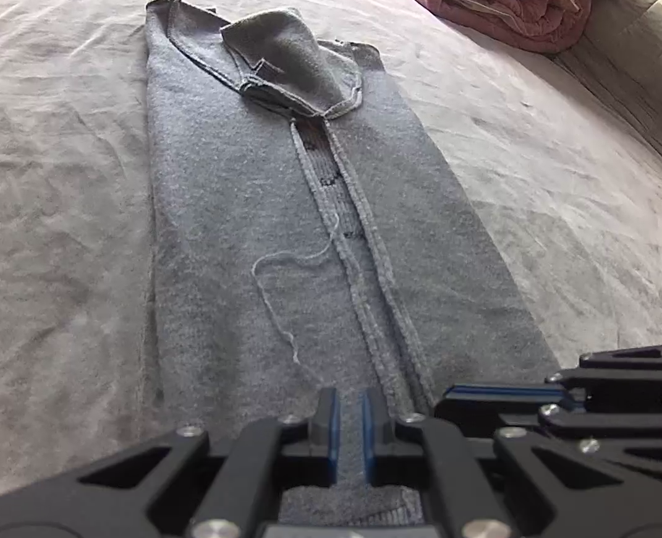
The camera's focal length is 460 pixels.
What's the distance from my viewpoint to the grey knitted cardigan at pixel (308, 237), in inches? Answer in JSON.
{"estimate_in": 9.9}
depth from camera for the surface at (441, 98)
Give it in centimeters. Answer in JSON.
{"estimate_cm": 51.8}
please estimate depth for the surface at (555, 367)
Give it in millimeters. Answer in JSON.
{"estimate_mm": 251}
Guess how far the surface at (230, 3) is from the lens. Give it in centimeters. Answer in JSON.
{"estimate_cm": 52.2}
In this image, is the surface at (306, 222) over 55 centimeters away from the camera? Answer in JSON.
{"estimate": false}
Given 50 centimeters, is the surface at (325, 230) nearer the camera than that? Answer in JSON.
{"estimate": true}
